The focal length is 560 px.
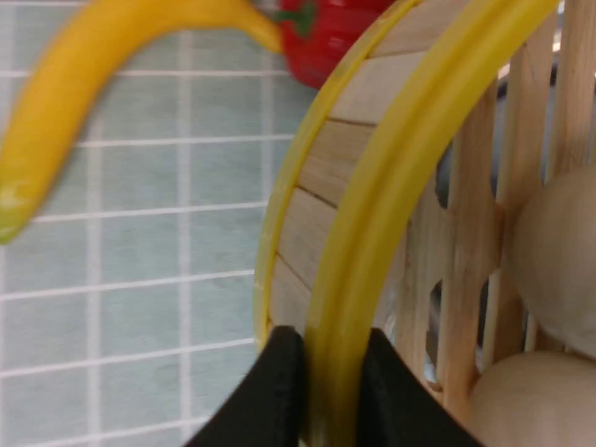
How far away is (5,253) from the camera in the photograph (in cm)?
29.1

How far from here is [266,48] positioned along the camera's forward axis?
1.053 ft

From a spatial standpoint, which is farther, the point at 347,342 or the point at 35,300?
the point at 35,300

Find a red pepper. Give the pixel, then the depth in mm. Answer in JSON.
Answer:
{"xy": [331, 37], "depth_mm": 286}

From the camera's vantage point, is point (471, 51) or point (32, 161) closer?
point (471, 51)

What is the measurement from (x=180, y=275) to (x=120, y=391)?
0.219 ft

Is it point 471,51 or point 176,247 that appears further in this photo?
point 176,247

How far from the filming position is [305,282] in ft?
0.366

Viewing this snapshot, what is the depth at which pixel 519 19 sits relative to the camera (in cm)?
8.6

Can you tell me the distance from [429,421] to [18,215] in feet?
0.819

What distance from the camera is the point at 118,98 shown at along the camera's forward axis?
0.999ft

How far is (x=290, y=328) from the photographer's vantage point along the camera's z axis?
11.2cm

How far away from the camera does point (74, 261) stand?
0.971 ft

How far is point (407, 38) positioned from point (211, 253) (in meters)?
0.219

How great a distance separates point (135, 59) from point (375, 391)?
26.7 cm

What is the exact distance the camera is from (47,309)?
0.292 m

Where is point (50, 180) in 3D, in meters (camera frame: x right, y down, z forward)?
(-0.118, -0.021, 0.274)

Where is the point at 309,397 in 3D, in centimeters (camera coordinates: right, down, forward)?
(0.2, 3.1, 10.0)
